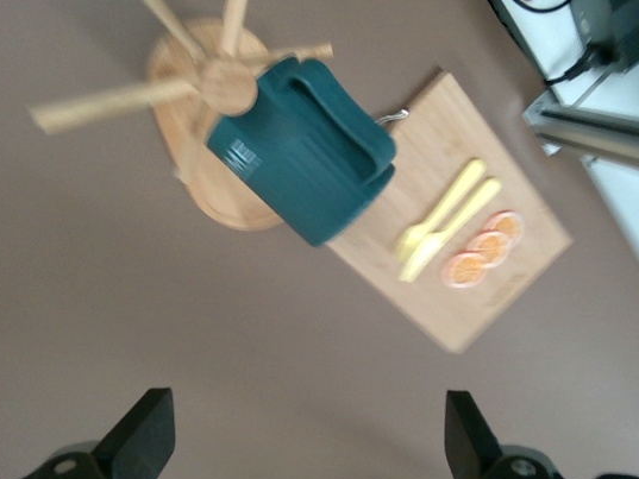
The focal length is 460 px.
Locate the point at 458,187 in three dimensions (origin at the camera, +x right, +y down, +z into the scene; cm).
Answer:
(17.3, -6.5, 56.6)

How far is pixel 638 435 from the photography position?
0.946m

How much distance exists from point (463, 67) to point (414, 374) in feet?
1.457

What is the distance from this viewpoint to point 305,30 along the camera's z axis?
1.553ft

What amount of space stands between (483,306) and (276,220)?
33.9 cm

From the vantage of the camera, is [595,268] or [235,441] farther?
[595,268]

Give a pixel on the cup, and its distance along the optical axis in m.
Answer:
(304,149), 0.256 m

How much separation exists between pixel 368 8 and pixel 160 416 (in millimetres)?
461

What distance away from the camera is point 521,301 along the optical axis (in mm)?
699

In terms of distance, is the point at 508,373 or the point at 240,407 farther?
the point at 508,373

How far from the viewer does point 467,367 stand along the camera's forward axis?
725 millimetres

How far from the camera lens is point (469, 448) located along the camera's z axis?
0.383 ft

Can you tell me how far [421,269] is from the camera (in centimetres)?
60.8

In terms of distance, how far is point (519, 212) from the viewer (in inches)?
24.14

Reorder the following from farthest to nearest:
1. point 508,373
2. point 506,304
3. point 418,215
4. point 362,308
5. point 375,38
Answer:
point 508,373
point 506,304
point 362,308
point 418,215
point 375,38

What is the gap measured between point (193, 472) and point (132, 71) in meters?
0.537

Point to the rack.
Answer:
[231,83]

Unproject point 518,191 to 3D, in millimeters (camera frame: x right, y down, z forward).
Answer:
(264, -63, 601)

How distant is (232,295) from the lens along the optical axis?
567 millimetres
